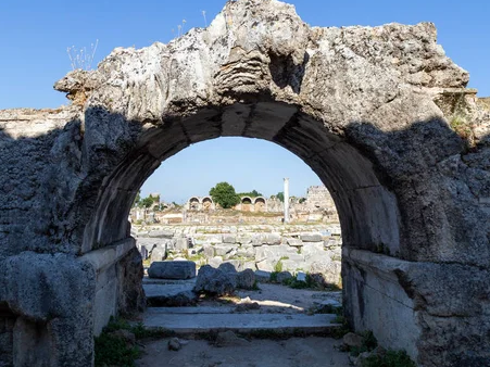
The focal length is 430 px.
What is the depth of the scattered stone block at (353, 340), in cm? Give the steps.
Endpoints: (342, 340), (362, 340)
Real size ≈ 25.1 cm
Size in pixels = 362 - 342 = 20 px
Depth = focal length × real size / size in pixels = 430 × 25.1 / 20 = 539.6 cm
